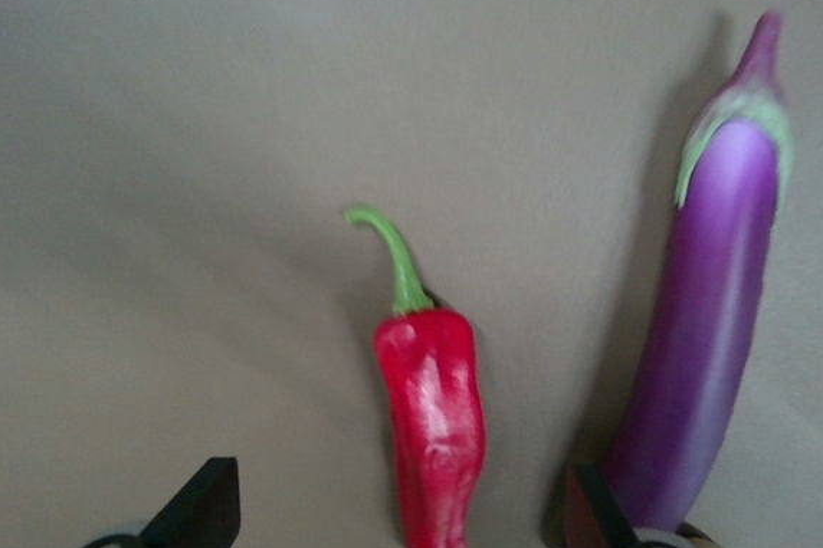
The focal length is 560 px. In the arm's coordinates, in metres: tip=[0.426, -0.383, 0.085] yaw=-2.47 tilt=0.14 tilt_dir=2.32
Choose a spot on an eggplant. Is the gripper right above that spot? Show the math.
Eggplant: pixel (701, 350)
Going straight down, the gripper lands at: (411, 405)
Gap right in the image ≈ 0.116 m
Gap up in the image ≈ 0.020 m
Image right, in the arm's axes = (cos(yaw), sin(yaw)) = (cos(-2.47), sin(-2.47)) = (-0.783, -0.622)
Image up, in the arm's axes = (-sin(yaw), cos(yaw)) = (0.622, -0.783)
Move = gap right × image right + gap up × image up = 0.116 × (-0.783, -0.622) + 0.020 × (0.622, -0.783) = (-0.078, -0.088) m
Target = tip + move = (0.426, -0.383) + (-0.078, -0.088) = (0.348, -0.471) m
Length of the move = √((-0.078)² + (-0.088)²) = 0.118 m
Lined up (within 0.02 m)? 0.118 ≥ 0.02, so no
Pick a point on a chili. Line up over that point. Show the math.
Chili: pixel (433, 437)
Going straight down, the gripper lands at: (411, 405)
Gap right in the image ≈ 0.008 m
Gap up in the image ≈ -0.014 m
Image right, in the arm's axes = (cos(yaw), sin(yaw)) = (cos(-2.47), sin(-2.47)) = (-0.783, -0.622)
Image up, in the arm's axes = (-sin(yaw), cos(yaw)) = (0.622, -0.783)
Move = gap right × image right + gap up × image up = 0.008 × (-0.783, -0.622) + (-0.014) × (0.622, -0.783) = (-0.015, 0.006) m
Target = tip + move = (0.426, -0.383) + (-0.015, 0.006) = (0.411, -0.377) m
Length of the move = √((-0.015)² + 0.006²) = 0.016 m
Lined up before moving (within 0.02 m)? 0.016 < 0.02, so yes
